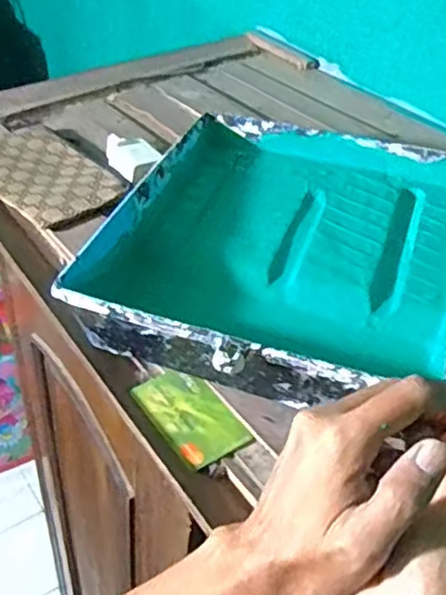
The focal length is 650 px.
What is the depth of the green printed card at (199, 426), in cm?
47.9
